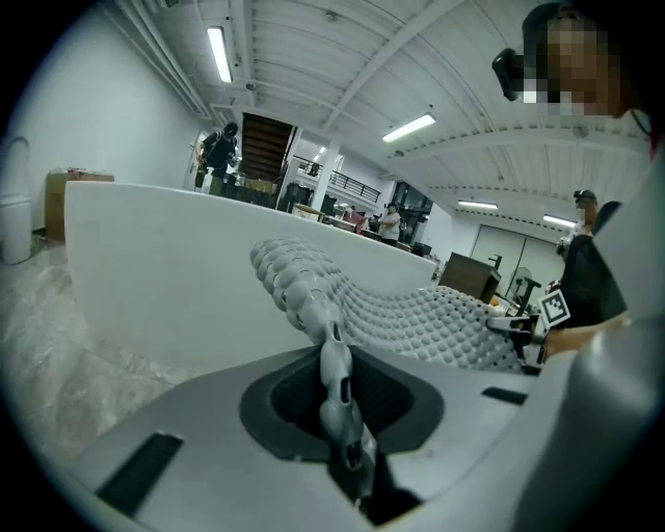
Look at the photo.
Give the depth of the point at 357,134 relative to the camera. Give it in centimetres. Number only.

299.1

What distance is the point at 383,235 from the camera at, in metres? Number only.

3.730

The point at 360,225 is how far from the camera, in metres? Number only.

4.169

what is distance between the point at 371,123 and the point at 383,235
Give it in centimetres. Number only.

251.7

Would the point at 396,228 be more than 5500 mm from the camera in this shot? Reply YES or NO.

NO

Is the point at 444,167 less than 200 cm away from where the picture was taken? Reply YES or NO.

NO

